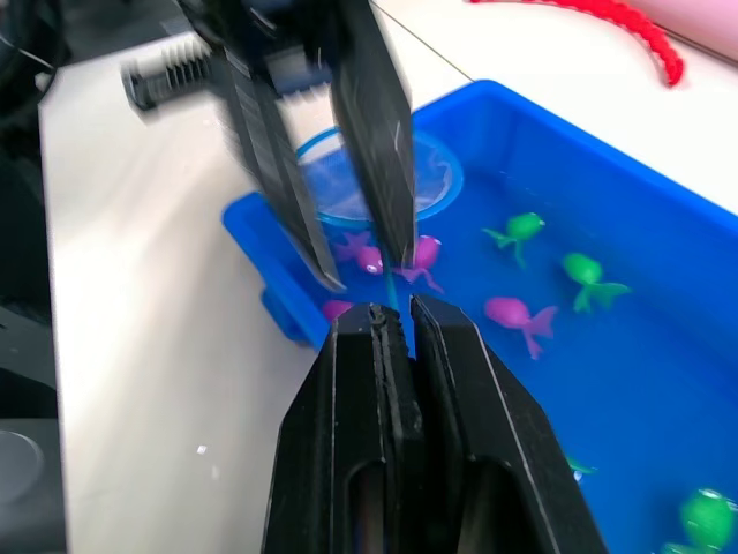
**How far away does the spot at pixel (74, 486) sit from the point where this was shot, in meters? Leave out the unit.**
0.232

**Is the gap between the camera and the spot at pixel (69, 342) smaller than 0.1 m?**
nope

